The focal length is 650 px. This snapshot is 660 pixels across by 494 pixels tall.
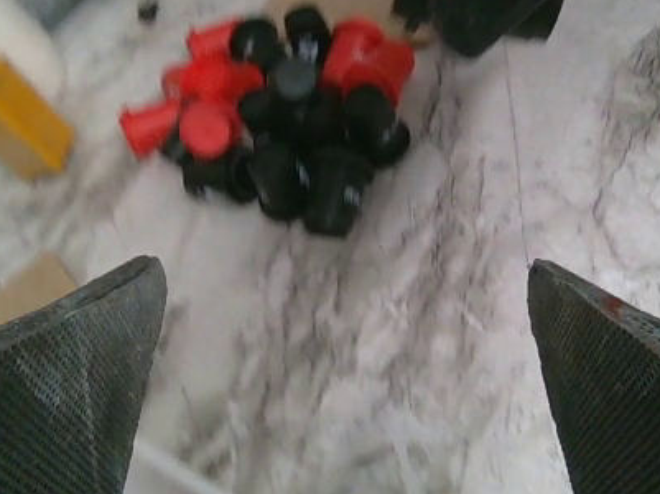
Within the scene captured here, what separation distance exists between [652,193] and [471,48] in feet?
0.61

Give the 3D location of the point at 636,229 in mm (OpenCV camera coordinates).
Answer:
(142, -8, 293)

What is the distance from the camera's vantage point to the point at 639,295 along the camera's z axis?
0.913 ft

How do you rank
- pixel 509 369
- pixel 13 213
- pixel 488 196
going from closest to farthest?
pixel 509 369
pixel 488 196
pixel 13 213

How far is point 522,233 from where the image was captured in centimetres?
31.3

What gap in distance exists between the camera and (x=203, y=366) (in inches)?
13.23

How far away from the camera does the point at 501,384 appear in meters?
0.28

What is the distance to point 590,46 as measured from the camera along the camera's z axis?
359 mm

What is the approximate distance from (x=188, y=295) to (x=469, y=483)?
0.594 ft

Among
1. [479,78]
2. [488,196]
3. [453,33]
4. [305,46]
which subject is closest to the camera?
[453,33]

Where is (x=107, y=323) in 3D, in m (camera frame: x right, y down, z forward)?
(-0.041, 0.014, 0.121)

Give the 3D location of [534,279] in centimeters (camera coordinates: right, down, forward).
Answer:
(4.7, 0.7, 14.9)

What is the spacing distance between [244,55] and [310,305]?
0.19 metres

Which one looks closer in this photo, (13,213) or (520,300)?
(520,300)

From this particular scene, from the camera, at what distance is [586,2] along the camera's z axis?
37.7 centimetres

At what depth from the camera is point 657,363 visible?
0.286ft

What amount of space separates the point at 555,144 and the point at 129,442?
0.27 meters

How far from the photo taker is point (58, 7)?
0.63 metres

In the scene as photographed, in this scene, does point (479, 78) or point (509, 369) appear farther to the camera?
point (479, 78)

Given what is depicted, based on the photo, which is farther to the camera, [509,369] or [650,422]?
[509,369]

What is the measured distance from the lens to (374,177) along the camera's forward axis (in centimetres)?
34.6

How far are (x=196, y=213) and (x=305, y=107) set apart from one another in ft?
0.31

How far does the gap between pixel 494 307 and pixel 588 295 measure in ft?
0.61
